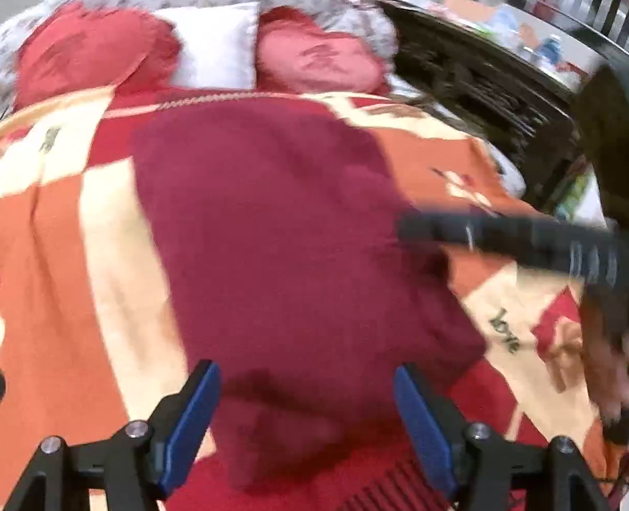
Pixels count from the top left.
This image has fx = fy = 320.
Please give distance of pixel (301, 92) from pixel (568, 315). (in meters)
0.767 meters.
Depth check: which is nearer the camera, pixel (265, 282) or pixel (568, 315)?
Pixel (265, 282).
Looking at this photo, is pixel (239, 294) farther from the camera than pixel (301, 92)? Write 1 for yes and 0 for no.
0
Can you tell how far pixel (172, 370) is from the camera, in meters?
0.178 meters.
